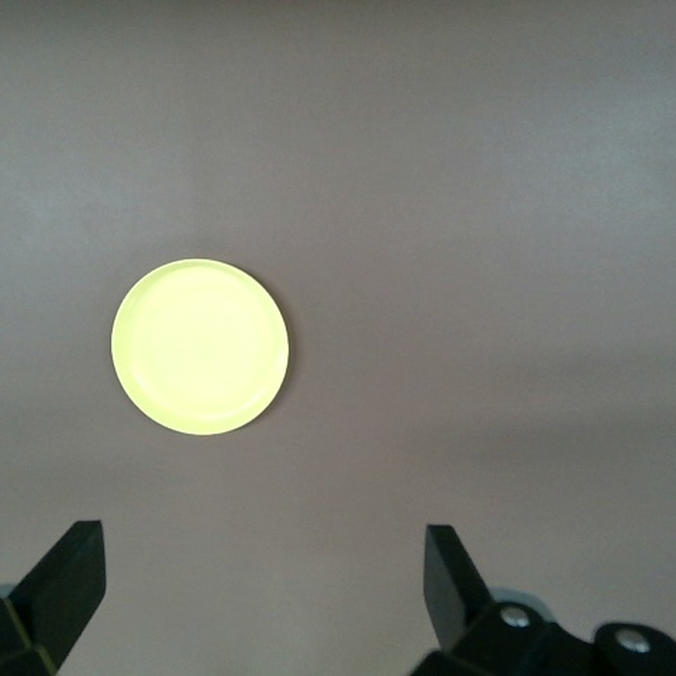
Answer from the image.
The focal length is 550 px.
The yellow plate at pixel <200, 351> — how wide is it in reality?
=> Around 18.3 centimeters, I'd say.
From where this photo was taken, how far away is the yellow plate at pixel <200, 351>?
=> Maybe 57.2 centimeters.
